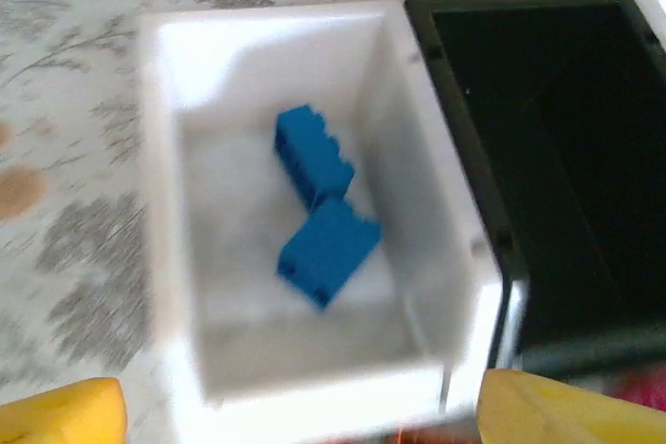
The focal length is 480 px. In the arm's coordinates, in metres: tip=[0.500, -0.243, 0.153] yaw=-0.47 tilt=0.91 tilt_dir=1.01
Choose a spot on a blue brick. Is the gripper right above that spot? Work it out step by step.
Blue brick: at (317, 260)
Going straight down, the gripper lands at: (272, 424)
Error right in the image ≈ 0.019 m
Error up in the image ≈ 0.068 m
Image right, in the arm's axes = (cos(yaw), sin(yaw)) = (cos(-0.47), sin(-0.47)) = (0.892, -0.453)
Image up, in the arm's axes = (-sin(yaw), cos(yaw)) = (0.453, 0.892)
Move = error right * image right + error up * image up = 0.019 * (0.892, -0.453) + 0.068 * (0.453, 0.892) = (0.048, 0.052) m
Target = tip + move = (0.500, -0.243) + (0.048, 0.052) = (0.548, -0.191) m
Distance to move = sqrt(0.048^2 + 0.052^2) = 0.071 m
Lined up (within 0.02 m)? 0.071 >= 0.02, so no
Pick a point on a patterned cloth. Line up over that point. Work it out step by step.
Patterned cloth: at (29, 308)
Going straight down, the gripper lands at: (272, 424)
Error right in the image ≈ -0.114 m
Error up in the image ≈ 0.053 m
Image right, in the arm's axes = (cos(yaw), sin(yaw)) = (cos(-0.47), sin(-0.47)) = (0.892, -0.453)
Image up, in the arm's axes = (-sin(yaw), cos(yaw)) = (0.453, 0.892)
Move = error right * image right + error up * image up = -0.114 * (0.892, -0.453) + 0.053 * (0.453, 0.892) = (-0.078, 0.099) m
Target = tip + move = (0.500, -0.243) + (-0.078, 0.099) = (0.422, -0.144) m
Distance to move = sqrt((-0.078)^2 + 0.099^2) = 0.126 m
Lined up before the move (within 0.02 m)? 0.126 >= 0.02, so no
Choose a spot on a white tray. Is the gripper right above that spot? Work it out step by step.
White tray: at (268, 375)
Going straight down, the gripper lands at: (272, 424)
Error right in the image ≈ 0.000 m
Error up in the image ≈ 0.024 m
Image right, in the arm's axes = (cos(yaw), sin(yaw)) = (cos(-0.47), sin(-0.47)) = (0.892, -0.453)
Image up, in the arm's axes = (-sin(yaw), cos(yaw)) = (0.453, 0.892)
Move = error right * image right + error up * image up = 0.000 * (0.892, -0.453) + 0.024 * (0.453, 0.892) = (0.011, 0.021) m
Target = tip + move = (0.500, -0.243) + (0.011, 0.021) = (0.511, -0.222) m
Distance to move = sqrt(0.011^2 + 0.021^2) = 0.024 m
Lined up (within 0.02 m)? 0.024 >= 0.02, so no
